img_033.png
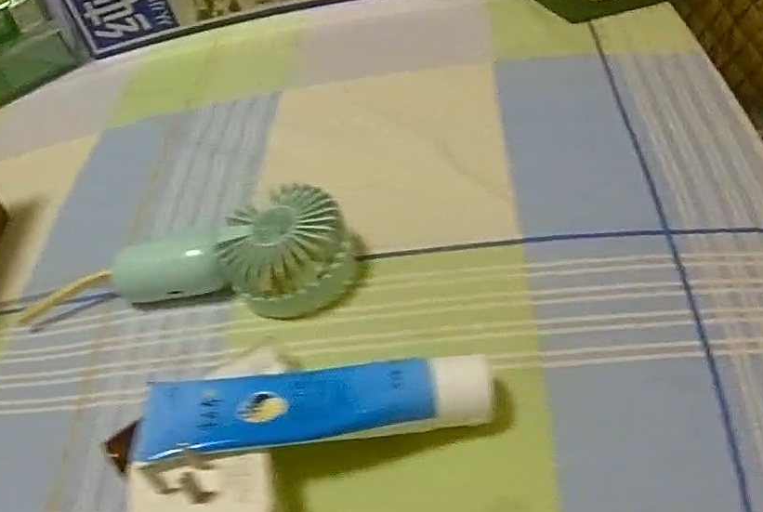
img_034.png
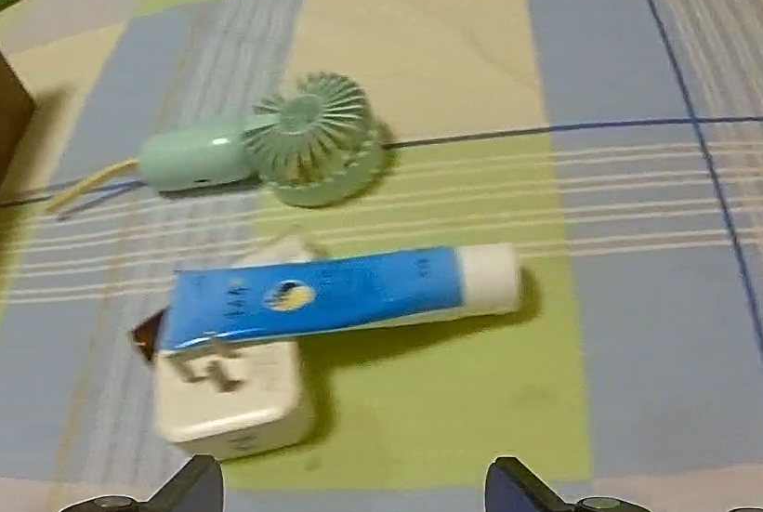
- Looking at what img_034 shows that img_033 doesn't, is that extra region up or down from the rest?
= down
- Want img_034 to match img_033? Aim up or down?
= up
